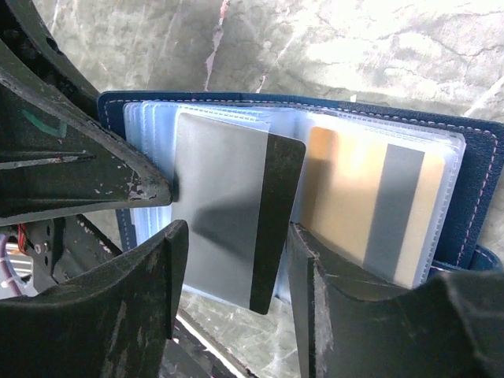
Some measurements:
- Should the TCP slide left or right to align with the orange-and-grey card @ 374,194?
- Right
